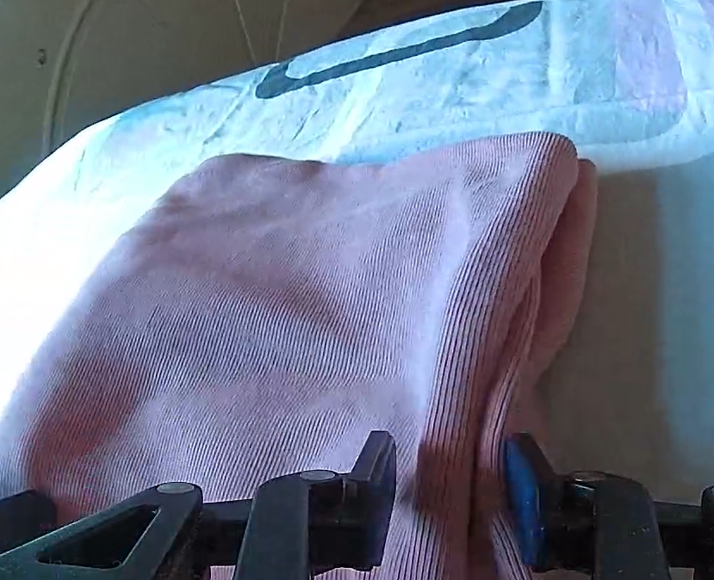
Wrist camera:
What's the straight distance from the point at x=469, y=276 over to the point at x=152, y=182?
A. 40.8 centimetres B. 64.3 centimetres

A

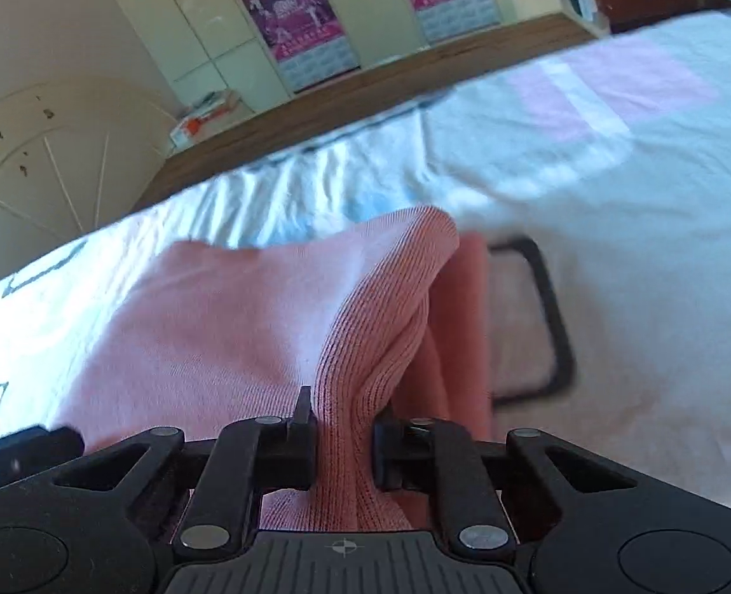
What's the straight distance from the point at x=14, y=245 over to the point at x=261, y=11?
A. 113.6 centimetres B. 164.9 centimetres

B

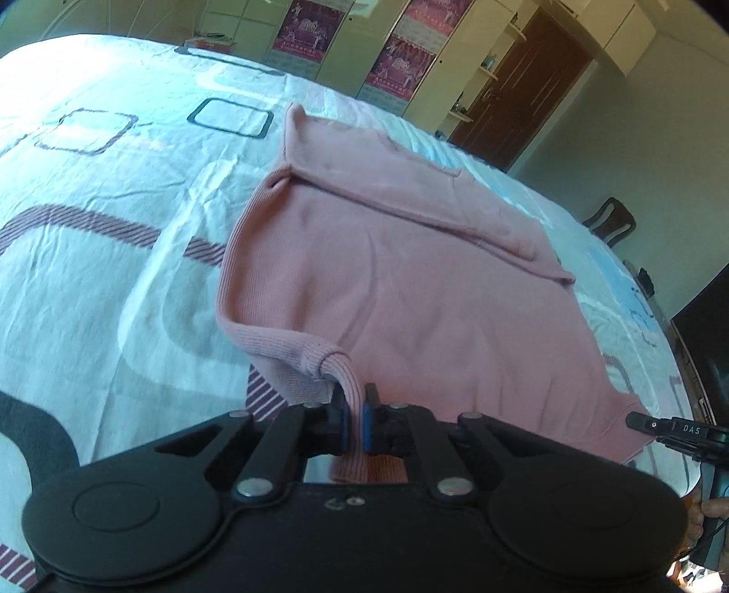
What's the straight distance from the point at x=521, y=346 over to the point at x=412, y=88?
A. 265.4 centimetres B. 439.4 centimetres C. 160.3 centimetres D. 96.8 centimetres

A

